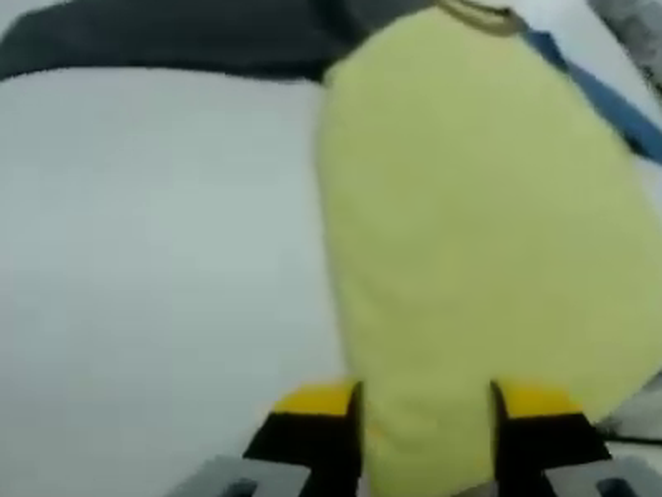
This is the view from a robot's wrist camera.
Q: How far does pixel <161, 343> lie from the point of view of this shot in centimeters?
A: 14.1 cm
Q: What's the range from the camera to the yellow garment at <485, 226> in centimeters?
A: 20.3 cm
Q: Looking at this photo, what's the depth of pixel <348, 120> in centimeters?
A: 20.5 cm
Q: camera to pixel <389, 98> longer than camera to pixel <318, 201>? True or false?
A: true
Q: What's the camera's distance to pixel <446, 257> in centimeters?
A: 18.8 cm
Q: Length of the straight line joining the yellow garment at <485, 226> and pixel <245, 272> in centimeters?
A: 14.4 cm
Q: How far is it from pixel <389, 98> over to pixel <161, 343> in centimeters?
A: 20.0 cm
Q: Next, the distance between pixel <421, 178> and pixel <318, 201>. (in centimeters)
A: 6.6 cm
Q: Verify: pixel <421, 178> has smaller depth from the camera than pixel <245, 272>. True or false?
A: false
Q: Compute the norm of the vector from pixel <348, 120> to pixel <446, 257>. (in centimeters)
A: 10.1 cm
